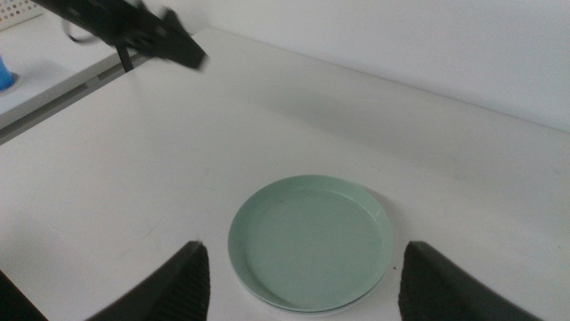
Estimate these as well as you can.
Prompt: Tell me the distance between the point at (474,85) and the point at (61,43).
1. 88cm
2. 179cm
3. 366cm
4. 43cm
Response: 1. 88cm

Prompt: how far apart the point at (37,50) and the point at (96,272)
1. 261cm
2. 132cm
3. 515cm
4. 67cm
Response: 4. 67cm

Prompt: Let me know the depth of the point at (267,64).
1. 55cm
2. 39cm
3. 77cm
Response: 3. 77cm

Prompt: Which one is farther, camera-wise: the point at (37,50) or the point at (474,85)?
1. the point at (37,50)
2. the point at (474,85)
Response: 1. the point at (37,50)

Prompt: Would you say the point at (96,272) is behind the point at (476,26), depth-wise, from the camera's view?
1. No
2. Yes
Response: 1. No

